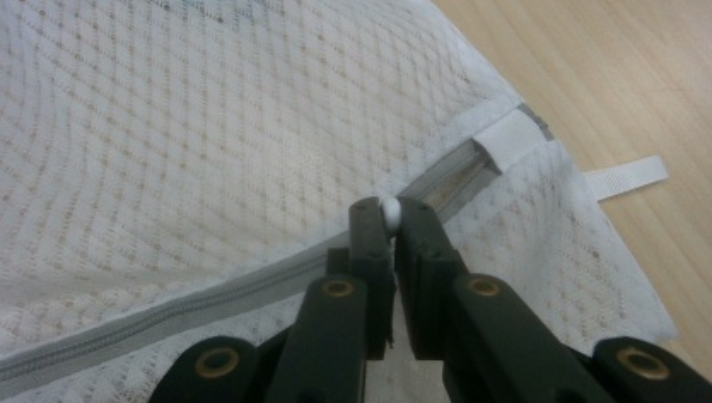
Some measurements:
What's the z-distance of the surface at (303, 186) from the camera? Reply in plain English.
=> That's 13.6 cm.
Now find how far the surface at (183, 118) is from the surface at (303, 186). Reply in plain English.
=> Approximately 5.2 cm.
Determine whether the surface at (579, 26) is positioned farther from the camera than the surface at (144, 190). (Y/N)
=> Y
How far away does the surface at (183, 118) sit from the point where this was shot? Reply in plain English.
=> 13.8 cm or so.
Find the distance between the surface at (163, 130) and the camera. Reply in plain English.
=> Estimated at 13.6 cm.
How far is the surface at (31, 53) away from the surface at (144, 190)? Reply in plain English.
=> That's roughly 7.1 cm.
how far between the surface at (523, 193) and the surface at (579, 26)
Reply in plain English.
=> Roughly 8.7 cm.
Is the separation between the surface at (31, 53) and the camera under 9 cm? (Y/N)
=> N
